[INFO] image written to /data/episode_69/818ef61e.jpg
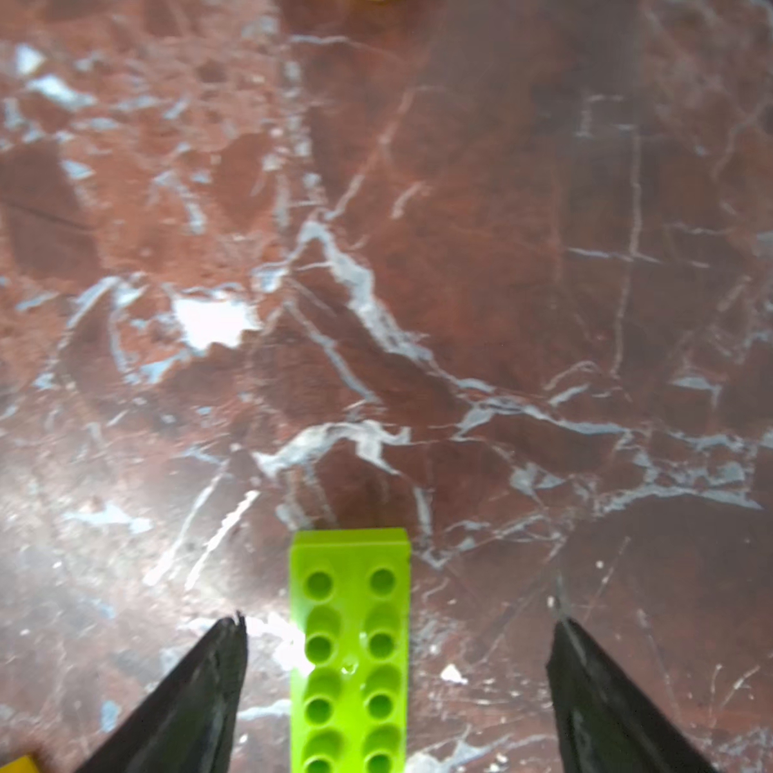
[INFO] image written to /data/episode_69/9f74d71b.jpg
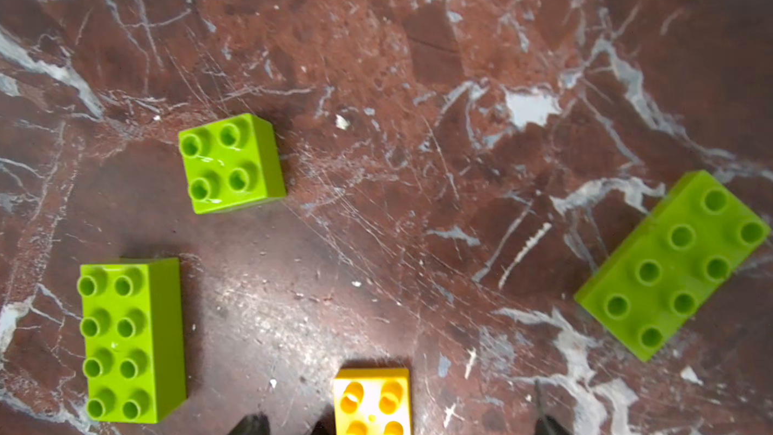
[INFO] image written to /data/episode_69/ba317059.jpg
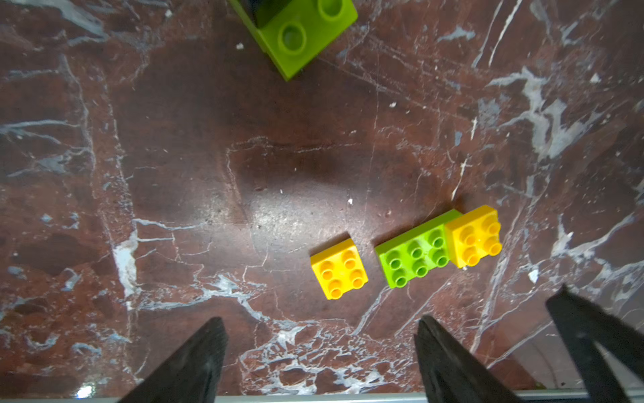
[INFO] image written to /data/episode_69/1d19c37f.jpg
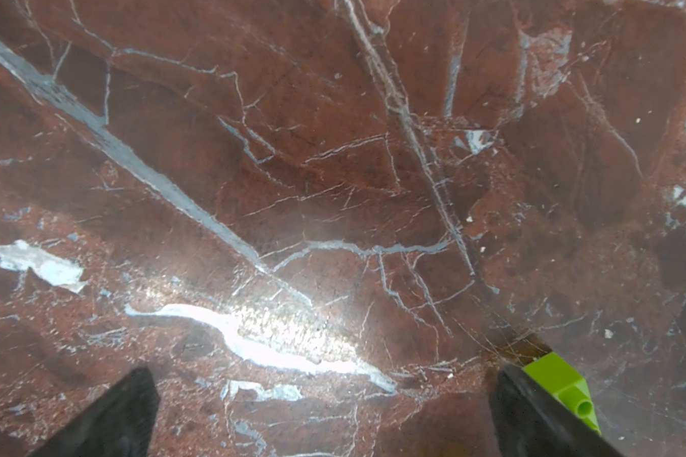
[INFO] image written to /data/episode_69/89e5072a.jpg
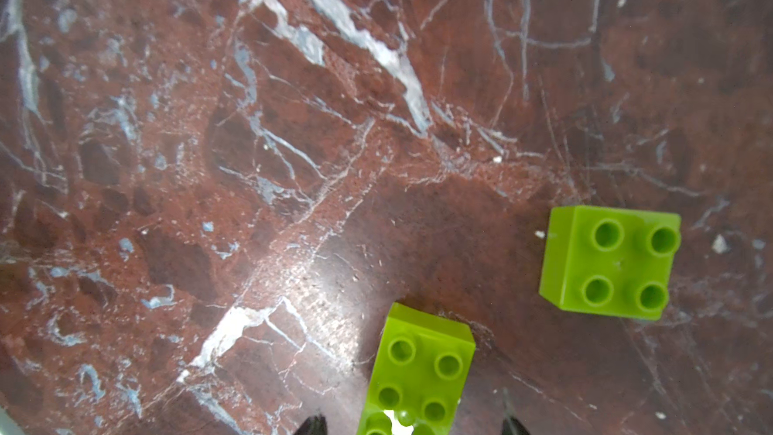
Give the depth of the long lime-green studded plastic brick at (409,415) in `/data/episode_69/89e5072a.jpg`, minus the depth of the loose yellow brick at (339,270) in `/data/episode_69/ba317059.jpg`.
-4.8 cm
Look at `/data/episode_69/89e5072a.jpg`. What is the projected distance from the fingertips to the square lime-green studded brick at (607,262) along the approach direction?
2.1 cm
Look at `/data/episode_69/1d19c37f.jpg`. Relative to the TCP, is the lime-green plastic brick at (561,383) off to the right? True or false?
True
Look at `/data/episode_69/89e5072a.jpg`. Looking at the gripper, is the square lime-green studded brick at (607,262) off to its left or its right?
Right
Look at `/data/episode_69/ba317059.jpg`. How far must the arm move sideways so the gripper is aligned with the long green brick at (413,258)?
Right by 6.2 cm
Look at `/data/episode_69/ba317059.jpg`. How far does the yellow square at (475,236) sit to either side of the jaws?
Right by 10.0 cm
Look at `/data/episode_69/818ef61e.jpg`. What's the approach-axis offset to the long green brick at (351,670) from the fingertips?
1.0 cm
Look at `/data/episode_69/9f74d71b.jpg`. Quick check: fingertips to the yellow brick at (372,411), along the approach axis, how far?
4.1 cm
